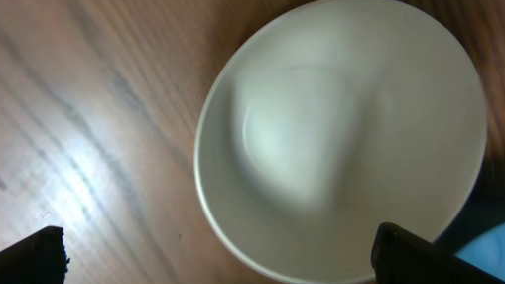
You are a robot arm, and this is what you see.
Does the end effector need a leftward or rightward shift to align with the white bowl near 341,140? Tell me briefly.
I'd say right.
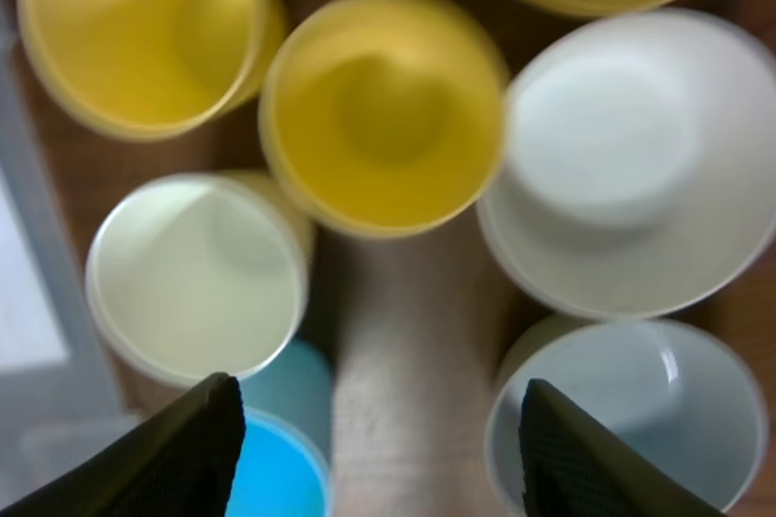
Does the end effector need a leftward or rightward shift to align with the blue cup near 282,475? Tell me briefly.
I'd say left.
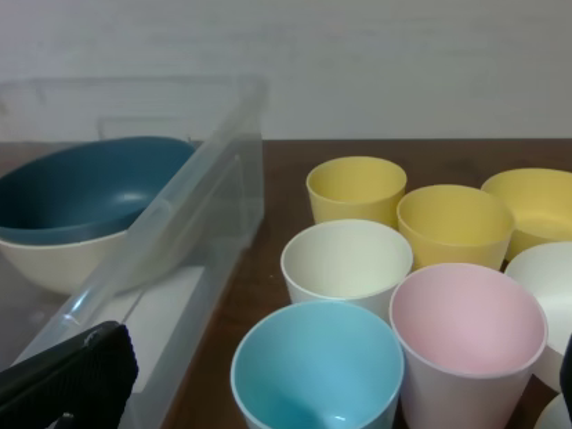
Does the end effector need a leftward or rightward shift to align with the light blue cup near 319,354? Tell me briefly.
I'd say left.
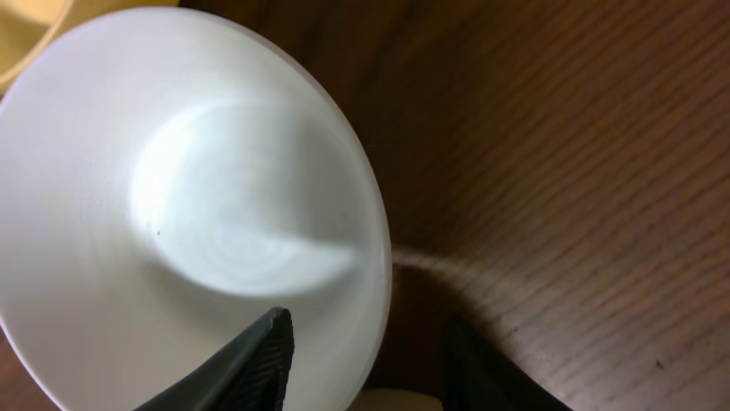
Does the end effector need a leftward or rightward shift to align with the white bowl near 194,216? Tell me briefly.
I'd say left.
